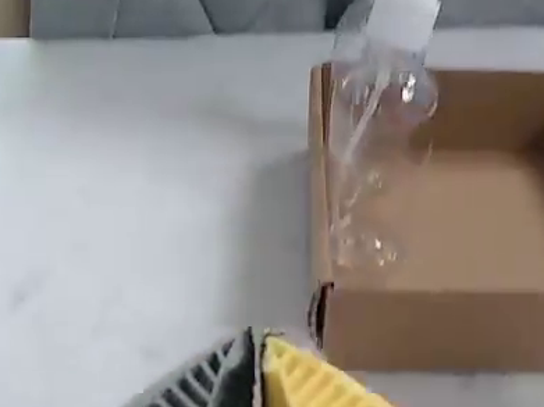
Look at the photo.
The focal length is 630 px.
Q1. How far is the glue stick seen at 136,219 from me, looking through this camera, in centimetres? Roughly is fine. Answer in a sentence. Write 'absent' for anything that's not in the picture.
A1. absent

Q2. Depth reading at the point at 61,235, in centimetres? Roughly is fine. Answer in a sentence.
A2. From the lens, the point at 61,235 is about 35 cm away.

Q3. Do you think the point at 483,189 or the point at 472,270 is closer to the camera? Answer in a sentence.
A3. In the depth comparison of the point at 483,189 and the point at 472,270, the closer one is the point at 472,270.

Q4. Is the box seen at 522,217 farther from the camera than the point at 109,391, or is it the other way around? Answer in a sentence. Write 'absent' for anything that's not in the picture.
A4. Seen from the camera, of the box seen at 522,217 and the point at 109,391 the further one is the box seen at 522,217.

